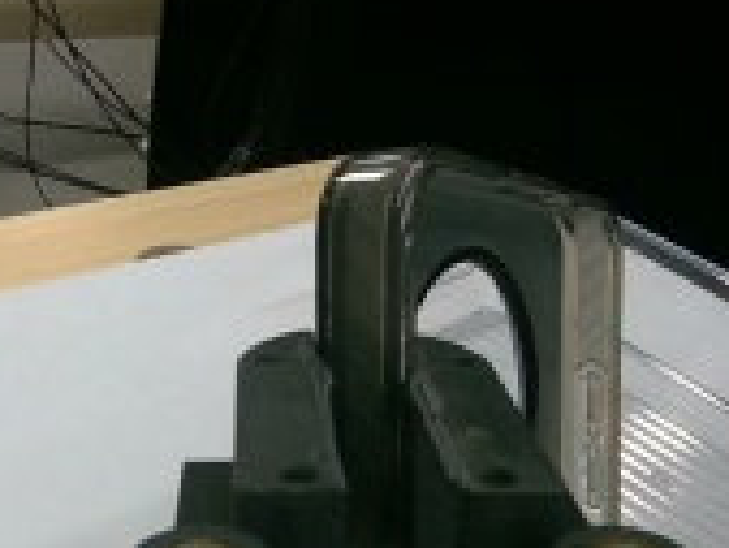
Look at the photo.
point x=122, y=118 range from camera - 7 ft
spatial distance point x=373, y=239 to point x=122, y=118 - 7 ft
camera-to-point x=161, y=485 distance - 1 ft
